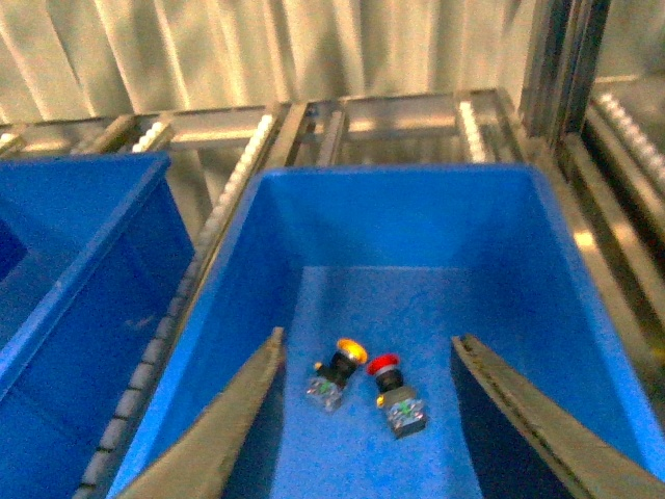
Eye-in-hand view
Out of the point at column 458, row 268 and the point at column 581, row 205, which one is the farther away? the point at column 581, row 205
Give the depth of the point at column 481, row 391 relative to the camera. (in millimetres) 81 mm
What's the distance to the point at column 610, row 462 from the camera position? (in millimetres) 61 mm
Please tell me the depth of the point at column 376, row 289 as seen from the camera. (in millimetres) 581 mm
